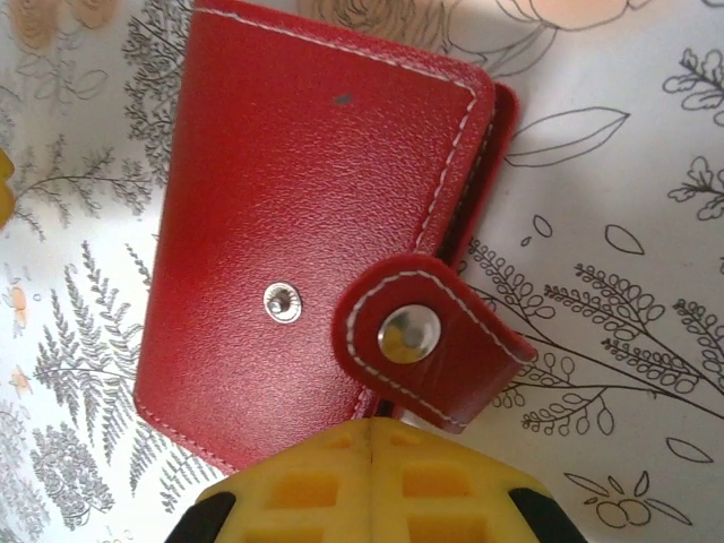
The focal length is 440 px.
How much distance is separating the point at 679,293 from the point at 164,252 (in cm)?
10.3

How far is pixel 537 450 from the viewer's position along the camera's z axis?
0.087 metres

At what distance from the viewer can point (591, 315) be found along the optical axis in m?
0.078

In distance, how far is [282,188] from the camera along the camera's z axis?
0.277 ft

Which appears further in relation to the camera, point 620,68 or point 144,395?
point 144,395

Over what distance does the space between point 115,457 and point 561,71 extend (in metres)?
0.203

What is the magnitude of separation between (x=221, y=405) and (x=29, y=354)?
0.536 ft

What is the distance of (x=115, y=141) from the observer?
0.145 m

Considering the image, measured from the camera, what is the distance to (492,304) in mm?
87

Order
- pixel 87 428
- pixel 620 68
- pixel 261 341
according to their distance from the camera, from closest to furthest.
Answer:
pixel 620 68, pixel 261 341, pixel 87 428

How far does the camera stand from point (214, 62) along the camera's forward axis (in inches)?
3.41

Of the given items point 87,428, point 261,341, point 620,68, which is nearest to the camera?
point 620,68

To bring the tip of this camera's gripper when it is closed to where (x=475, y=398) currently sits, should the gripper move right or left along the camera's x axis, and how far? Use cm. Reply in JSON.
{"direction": "right", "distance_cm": 1.8}

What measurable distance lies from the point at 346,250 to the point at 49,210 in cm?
15.8

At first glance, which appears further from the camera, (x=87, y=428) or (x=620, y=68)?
(x=87, y=428)

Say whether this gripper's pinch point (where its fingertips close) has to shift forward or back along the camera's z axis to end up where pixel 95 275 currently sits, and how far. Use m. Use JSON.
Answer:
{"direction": "forward", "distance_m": 0.072}

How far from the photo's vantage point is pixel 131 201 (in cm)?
14.6

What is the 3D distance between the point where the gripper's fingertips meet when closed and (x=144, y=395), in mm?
62

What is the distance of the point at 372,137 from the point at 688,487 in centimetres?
8.0

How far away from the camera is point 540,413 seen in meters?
0.085

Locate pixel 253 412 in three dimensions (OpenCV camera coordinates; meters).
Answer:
(-0.025, 0.032, 0.100)

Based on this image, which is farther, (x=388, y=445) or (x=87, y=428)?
(x=87, y=428)

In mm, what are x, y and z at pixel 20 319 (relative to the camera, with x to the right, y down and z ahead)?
(-163, 23, 207)

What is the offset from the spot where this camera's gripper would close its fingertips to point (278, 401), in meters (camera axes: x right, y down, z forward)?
(-0.020, -0.007, 0.003)

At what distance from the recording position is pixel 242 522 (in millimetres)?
57

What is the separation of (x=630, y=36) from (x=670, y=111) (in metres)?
0.013

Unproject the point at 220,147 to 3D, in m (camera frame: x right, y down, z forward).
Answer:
(-0.029, -0.025, 0.089)
